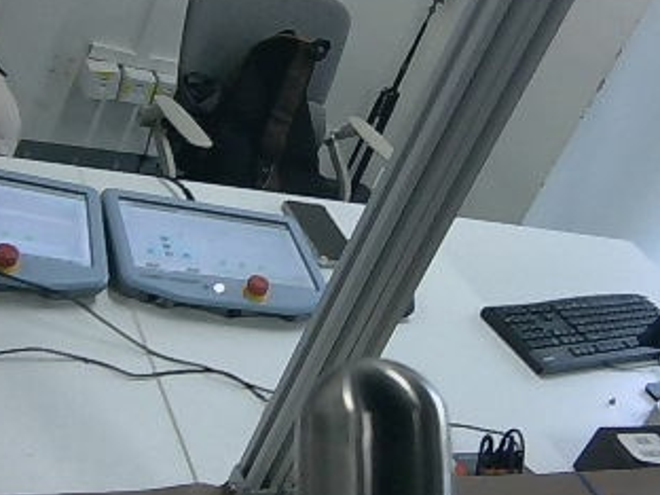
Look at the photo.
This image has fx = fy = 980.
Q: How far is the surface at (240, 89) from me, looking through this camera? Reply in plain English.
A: 2.17 m, roughly.
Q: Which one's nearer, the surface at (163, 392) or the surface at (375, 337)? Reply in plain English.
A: It looks like the surface at (375, 337) is nearer.
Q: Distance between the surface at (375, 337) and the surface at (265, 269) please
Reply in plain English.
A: Around 0.57 m.
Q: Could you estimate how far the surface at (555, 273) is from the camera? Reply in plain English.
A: 1.78 m or so.
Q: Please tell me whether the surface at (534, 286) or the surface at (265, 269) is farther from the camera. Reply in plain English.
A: Farther: the surface at (534, 286)
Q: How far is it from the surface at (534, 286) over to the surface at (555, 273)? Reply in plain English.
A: approx 0.11 m
